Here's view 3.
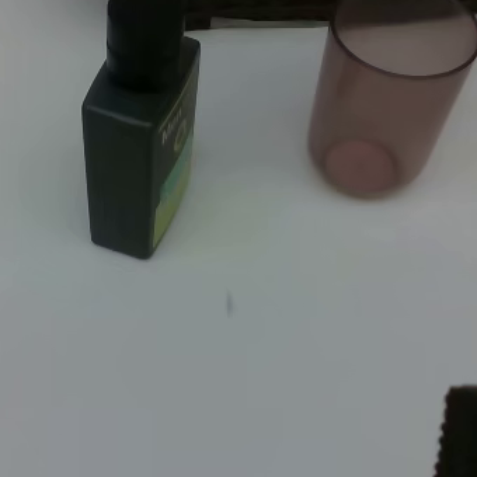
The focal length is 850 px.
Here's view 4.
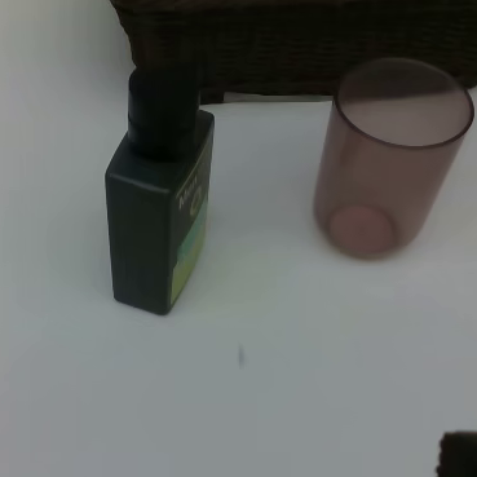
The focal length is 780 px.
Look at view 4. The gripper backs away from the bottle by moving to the right.
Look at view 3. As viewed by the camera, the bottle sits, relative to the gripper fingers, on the left.
